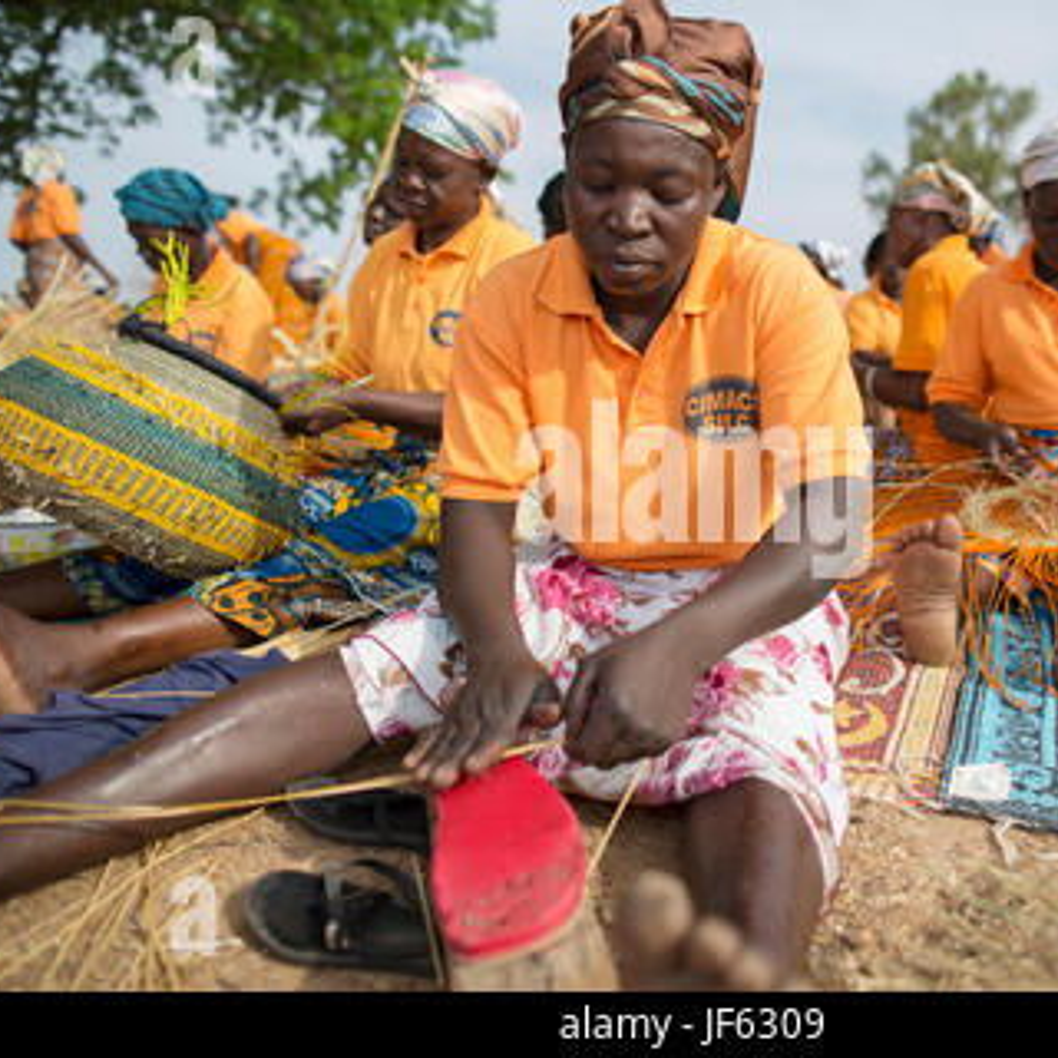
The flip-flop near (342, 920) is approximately 0.1 meters in width.
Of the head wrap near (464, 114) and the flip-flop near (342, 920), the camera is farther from the head wrap.
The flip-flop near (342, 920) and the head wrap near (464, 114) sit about 1.5 meters from each other.
